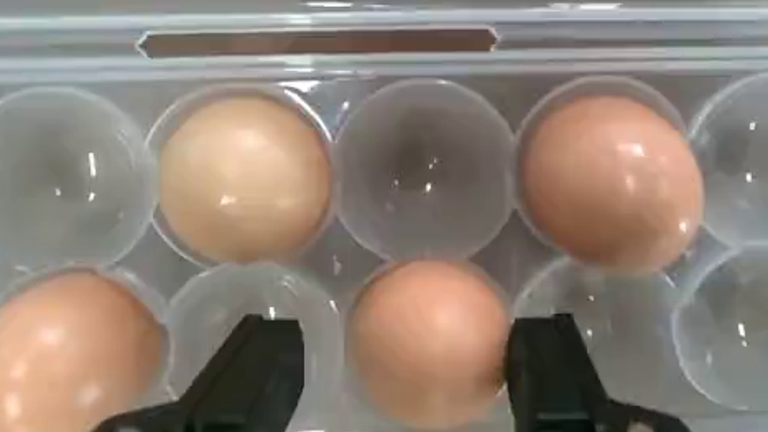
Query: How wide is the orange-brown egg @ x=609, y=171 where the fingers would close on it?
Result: Approx. 4.6 cm.
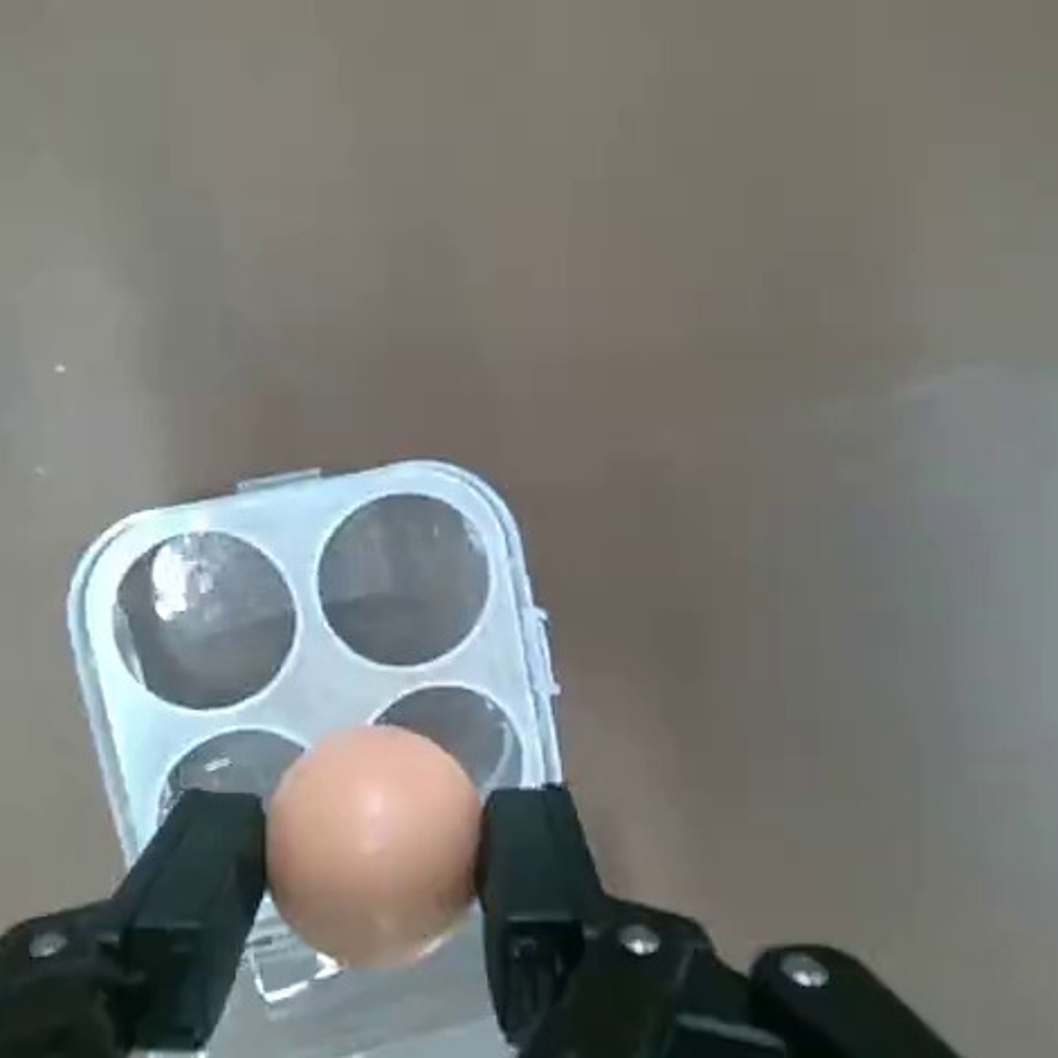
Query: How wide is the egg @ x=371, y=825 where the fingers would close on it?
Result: Approx. 3.0 cm.
